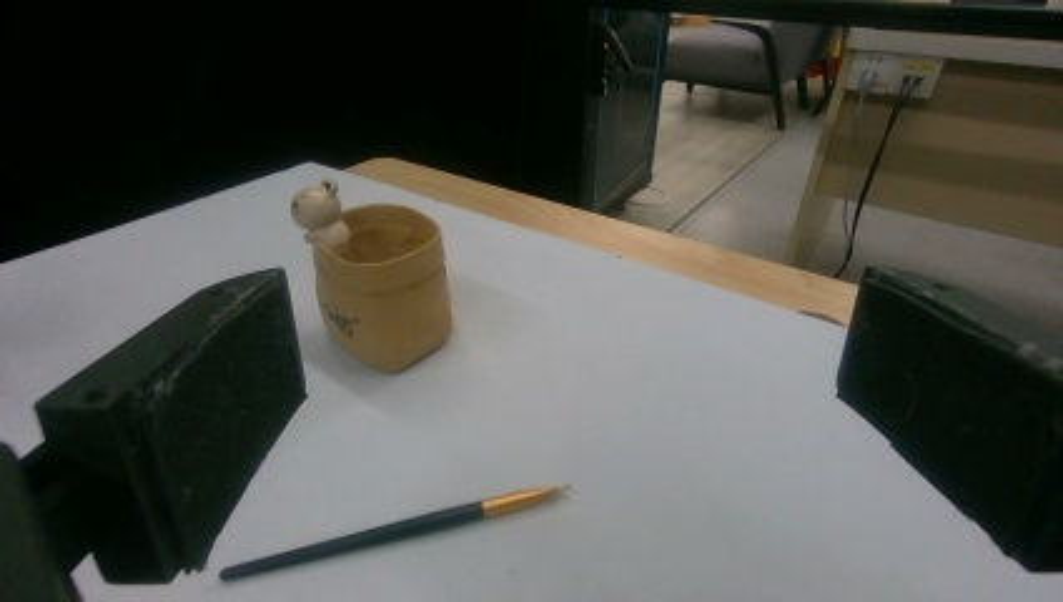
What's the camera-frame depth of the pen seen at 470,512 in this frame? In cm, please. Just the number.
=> 24.2
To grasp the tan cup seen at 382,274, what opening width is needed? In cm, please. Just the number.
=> 7.2
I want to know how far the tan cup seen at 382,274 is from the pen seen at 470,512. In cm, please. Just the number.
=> 12.8
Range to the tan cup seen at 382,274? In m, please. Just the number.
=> 0.287
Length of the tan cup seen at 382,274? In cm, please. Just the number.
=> 10.2
